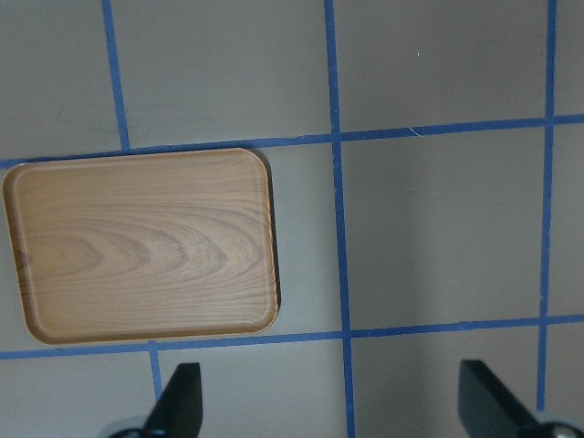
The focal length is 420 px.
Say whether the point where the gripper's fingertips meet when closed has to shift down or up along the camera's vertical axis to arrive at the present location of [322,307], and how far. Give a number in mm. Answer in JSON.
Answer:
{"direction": "down", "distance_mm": 52}

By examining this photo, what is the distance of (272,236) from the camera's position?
0.501 metres

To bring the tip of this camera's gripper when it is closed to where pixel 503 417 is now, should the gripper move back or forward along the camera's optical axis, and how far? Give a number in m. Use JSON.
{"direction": "back", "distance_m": 0.046}

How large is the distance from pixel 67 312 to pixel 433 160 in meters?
0.478

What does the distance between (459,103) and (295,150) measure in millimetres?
192

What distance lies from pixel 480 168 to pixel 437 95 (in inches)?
3.84

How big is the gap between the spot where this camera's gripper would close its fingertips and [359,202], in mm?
349

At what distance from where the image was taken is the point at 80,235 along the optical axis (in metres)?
0.503

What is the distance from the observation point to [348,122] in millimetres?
479

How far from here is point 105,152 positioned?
0.488m

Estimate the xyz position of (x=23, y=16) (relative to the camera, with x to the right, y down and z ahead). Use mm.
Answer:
(-302, -223, 463)

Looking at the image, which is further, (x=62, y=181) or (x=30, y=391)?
(x=30, y=391)

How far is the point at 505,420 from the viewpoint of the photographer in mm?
114

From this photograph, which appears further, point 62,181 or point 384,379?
point 384,379

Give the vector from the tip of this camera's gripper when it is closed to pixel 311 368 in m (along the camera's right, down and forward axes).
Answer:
(0.008, 0.130, 0.370)

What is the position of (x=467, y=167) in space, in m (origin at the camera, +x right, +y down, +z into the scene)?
(0.198, -0.058, 0.487)

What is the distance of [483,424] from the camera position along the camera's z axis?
0.127m

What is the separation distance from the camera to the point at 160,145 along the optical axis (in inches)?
19.12

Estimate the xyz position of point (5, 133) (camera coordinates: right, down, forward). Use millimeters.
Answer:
(-336, -97, 484)

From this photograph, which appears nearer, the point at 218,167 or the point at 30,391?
the point at 218,167

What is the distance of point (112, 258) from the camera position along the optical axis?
507 millimetres

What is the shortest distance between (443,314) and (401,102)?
25.9 centimetres

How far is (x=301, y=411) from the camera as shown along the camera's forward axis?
0.541 meters

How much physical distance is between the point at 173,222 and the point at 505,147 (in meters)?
0.393

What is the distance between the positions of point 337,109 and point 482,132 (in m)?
0.167
